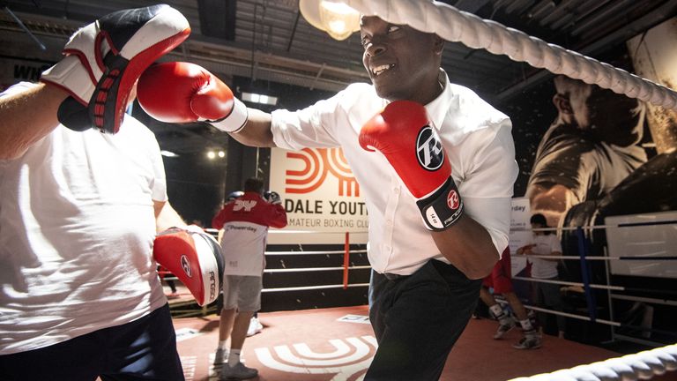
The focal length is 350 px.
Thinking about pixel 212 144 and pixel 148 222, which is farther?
pixel 212 144

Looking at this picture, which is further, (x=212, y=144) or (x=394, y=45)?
(x=212, y=144)

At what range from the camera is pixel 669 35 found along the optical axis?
346 centimetres

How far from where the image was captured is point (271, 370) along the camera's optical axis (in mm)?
2551

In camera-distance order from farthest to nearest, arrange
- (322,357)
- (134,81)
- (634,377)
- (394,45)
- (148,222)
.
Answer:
(322,357), (148,222), (394,45), (134,81), (634,377)

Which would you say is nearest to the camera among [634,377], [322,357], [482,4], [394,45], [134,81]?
[634,377]

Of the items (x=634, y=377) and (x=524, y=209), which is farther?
(x=524, y=209)

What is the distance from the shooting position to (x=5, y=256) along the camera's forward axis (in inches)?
32.6

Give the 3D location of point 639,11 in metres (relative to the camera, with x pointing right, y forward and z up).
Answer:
(3.18, 3.71, 1.88)

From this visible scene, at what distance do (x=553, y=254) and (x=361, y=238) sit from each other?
8.29 feet

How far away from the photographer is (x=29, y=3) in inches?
156

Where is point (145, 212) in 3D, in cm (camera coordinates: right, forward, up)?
(-59, 107, -7)

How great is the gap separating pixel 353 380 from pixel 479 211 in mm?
1916

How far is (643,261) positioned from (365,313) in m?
3.10

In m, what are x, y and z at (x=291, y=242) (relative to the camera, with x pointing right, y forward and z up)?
(-0.68, 5.09, -0.75)

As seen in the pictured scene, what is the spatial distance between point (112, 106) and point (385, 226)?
697 mm

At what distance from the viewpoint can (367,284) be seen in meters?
5.03

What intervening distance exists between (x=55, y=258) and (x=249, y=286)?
1.94 metres

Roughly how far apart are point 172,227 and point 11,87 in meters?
0.55

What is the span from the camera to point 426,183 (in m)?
0.74

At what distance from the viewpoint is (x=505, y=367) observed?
8.89 feet

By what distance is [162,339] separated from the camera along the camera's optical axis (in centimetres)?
104

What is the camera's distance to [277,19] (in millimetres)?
4227
